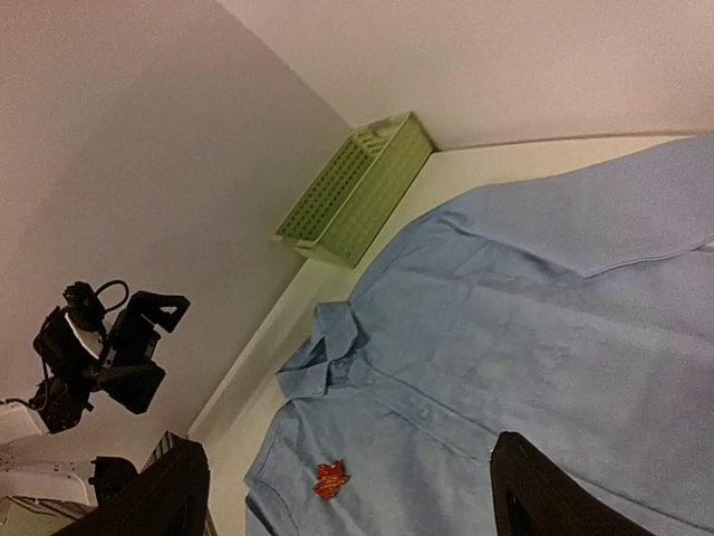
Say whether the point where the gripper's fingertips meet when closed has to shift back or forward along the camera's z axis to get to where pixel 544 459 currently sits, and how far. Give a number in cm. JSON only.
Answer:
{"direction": "back", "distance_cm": 1.7}

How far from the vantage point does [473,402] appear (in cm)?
31.2

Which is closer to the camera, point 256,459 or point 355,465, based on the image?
point 355,465

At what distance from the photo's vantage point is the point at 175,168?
0.627 metres

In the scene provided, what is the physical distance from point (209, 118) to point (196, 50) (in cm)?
14.1

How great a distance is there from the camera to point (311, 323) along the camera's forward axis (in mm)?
603

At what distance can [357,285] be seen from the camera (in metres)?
0.551

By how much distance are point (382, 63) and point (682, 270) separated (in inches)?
19.98

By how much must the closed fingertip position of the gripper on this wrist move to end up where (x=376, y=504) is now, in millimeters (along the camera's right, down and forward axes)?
(25, 162, 211)

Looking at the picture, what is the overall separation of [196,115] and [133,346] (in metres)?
0.439

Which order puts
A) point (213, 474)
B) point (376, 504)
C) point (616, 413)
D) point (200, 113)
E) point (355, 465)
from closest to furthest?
point (616, 413) → point (376, 504) → point (355, 465) → point (213, 474) → point (200, 113)

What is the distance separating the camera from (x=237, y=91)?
65.8cm

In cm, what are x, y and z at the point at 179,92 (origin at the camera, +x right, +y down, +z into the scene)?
(-31.1, -32.3, 60.5)

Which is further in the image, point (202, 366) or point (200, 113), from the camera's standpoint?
point (202, 366)

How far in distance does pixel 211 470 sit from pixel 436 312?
44.1cm

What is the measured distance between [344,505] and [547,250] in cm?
31.5

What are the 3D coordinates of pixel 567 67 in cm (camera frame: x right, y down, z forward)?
(25.2, -23.2, 35.3)

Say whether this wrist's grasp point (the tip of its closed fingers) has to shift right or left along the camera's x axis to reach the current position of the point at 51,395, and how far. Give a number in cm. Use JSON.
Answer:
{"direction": "left", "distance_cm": 38.2}

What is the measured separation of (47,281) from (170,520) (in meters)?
0.671

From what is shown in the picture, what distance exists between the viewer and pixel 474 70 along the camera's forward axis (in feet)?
1.487

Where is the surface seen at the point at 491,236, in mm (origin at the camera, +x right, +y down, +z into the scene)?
(159, -37, 409)

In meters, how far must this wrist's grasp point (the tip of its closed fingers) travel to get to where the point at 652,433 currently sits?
0.233

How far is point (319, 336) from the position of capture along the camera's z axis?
53.3cm

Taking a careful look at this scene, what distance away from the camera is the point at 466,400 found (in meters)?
0.318

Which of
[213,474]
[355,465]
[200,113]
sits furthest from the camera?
[200,113]

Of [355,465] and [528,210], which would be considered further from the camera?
[528,210]

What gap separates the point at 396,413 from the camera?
14.32 inches
